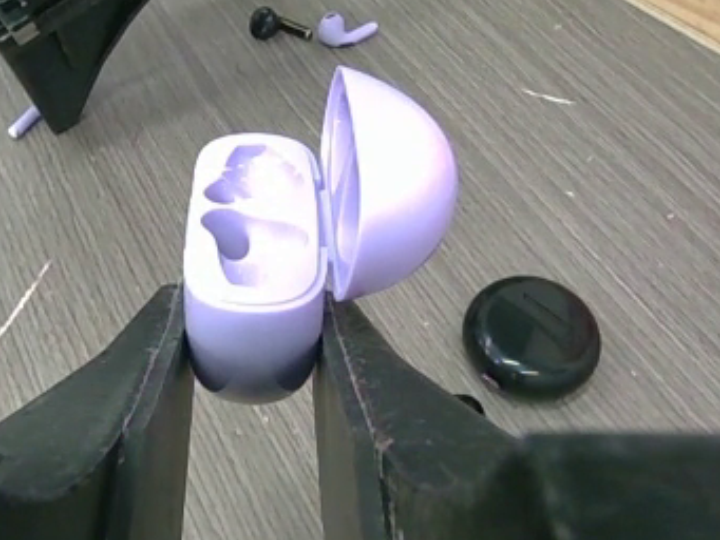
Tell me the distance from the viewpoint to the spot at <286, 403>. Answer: 305 mm
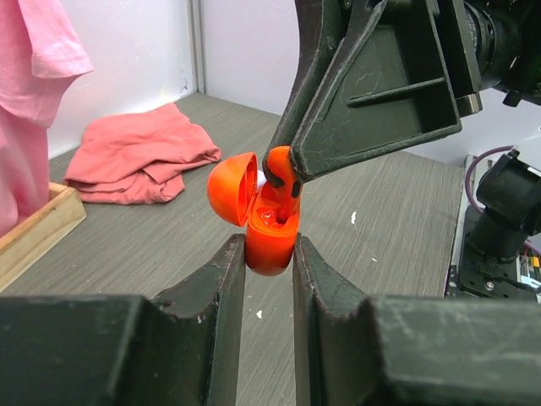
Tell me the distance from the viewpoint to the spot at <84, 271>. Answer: 424 mm
